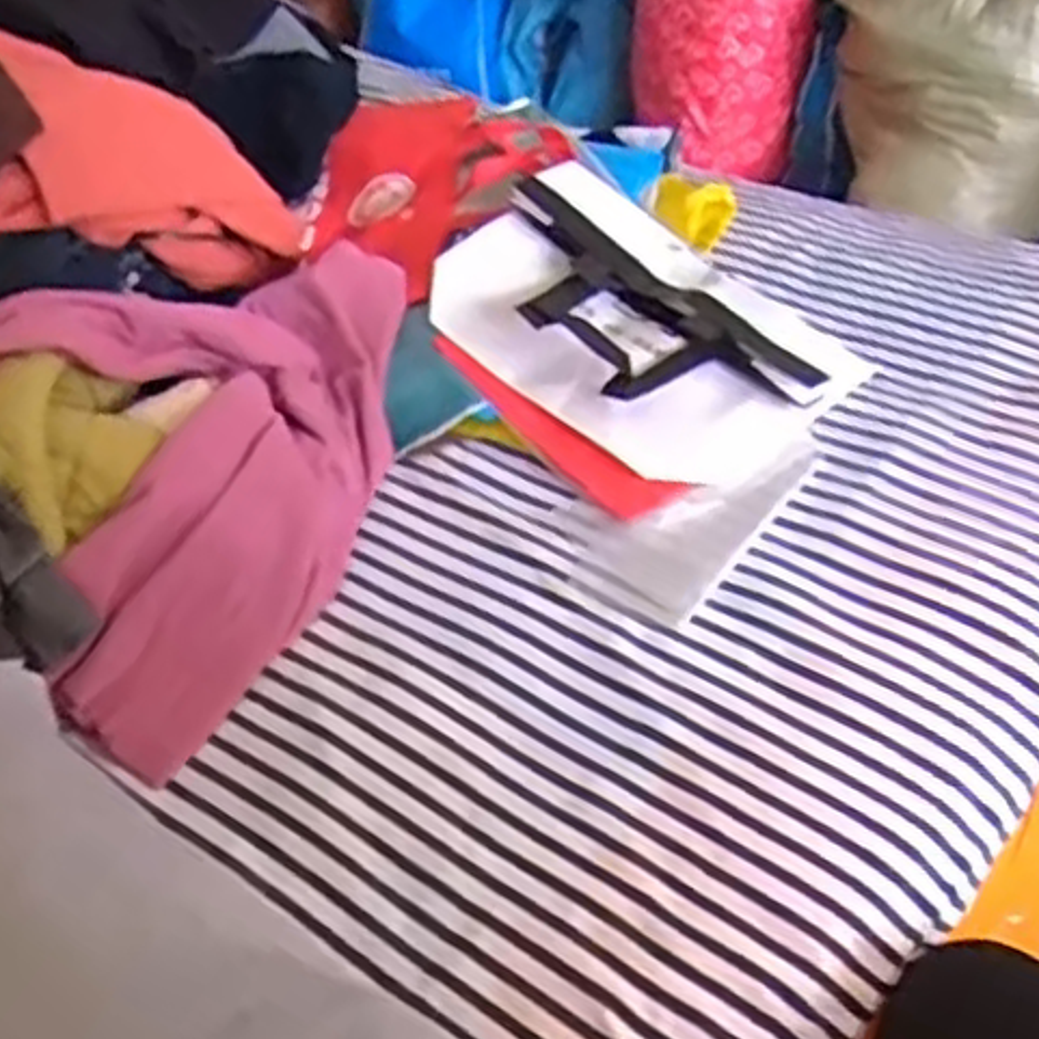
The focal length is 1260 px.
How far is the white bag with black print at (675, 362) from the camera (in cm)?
105.8
